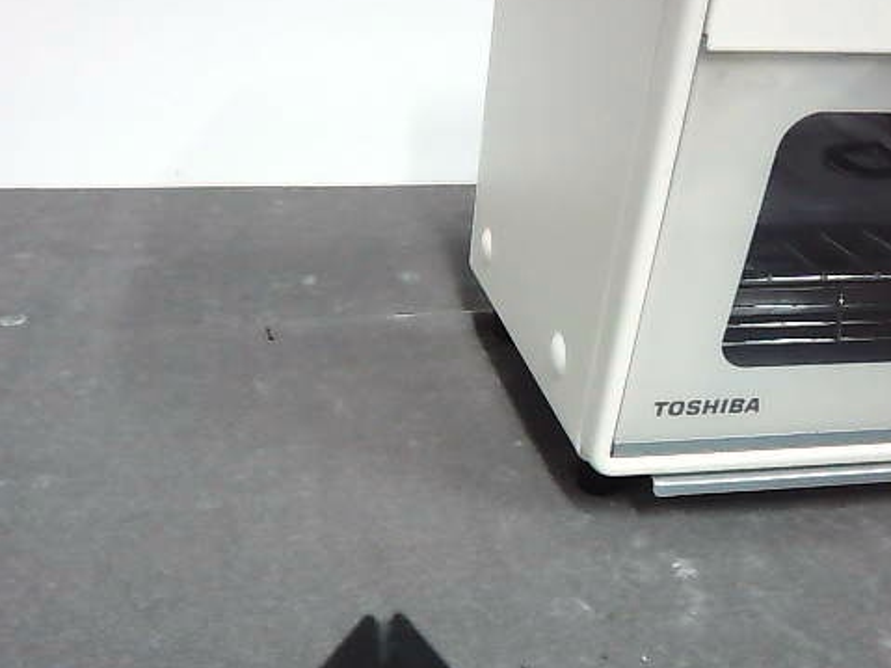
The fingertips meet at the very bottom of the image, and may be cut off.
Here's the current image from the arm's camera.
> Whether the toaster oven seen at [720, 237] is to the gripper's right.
yes
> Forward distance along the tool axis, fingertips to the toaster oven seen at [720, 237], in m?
0.173 m
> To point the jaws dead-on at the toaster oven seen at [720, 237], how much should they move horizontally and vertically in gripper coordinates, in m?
0.107 m right, 0.035 m up
